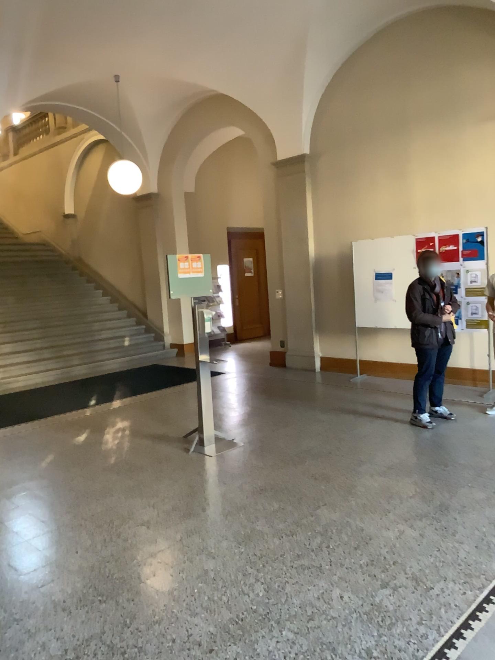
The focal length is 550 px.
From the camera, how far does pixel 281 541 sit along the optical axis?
3252mm

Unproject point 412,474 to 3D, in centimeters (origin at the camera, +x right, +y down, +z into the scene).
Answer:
(124, 113, 412)

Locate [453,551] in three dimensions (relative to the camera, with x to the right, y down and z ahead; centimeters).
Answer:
(114, 126, 302)

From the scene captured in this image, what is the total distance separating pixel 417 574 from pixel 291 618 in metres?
0.73

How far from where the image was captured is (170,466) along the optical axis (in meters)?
4.61

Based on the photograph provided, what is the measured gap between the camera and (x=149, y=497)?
157 inches

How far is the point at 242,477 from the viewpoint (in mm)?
4281

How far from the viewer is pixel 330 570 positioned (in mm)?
2918

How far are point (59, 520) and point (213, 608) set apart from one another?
1.53 meters

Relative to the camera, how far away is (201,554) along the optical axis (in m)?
3.16

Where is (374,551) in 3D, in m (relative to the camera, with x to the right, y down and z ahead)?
(0.71, 1.28, 3.07)

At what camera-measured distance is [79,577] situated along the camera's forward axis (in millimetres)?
2984

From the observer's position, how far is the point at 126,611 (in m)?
2.67

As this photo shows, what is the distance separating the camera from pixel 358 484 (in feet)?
13.1
